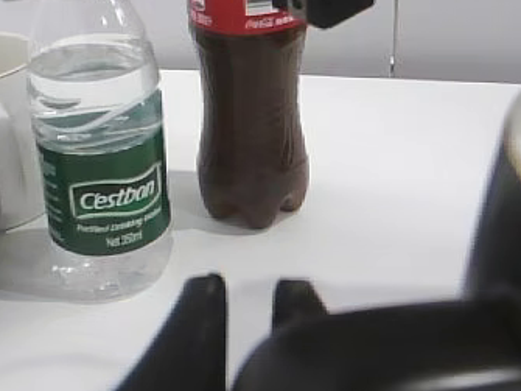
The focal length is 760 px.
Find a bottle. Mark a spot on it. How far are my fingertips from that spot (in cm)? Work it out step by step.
Where the fingertips would meet: pixel (245, 327), depth ≈ 12.0 cm
Bottle: pixel (94, 66), depth ≈ 33.0 cm
Forward = object depth − fingertip depth = 33.0 − 12.0 = 21.0 cm
Right of the fingertips ≈ -6.1 cm
Down from the fingertips ≈ -5.7 cm
Distance = √(forward² + right² + down²) = √(21.0² + (-6.1)² + (-5.7)²) = 22.6 cm
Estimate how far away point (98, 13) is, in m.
0.34
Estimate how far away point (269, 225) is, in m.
0.42
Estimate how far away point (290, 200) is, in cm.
42.0
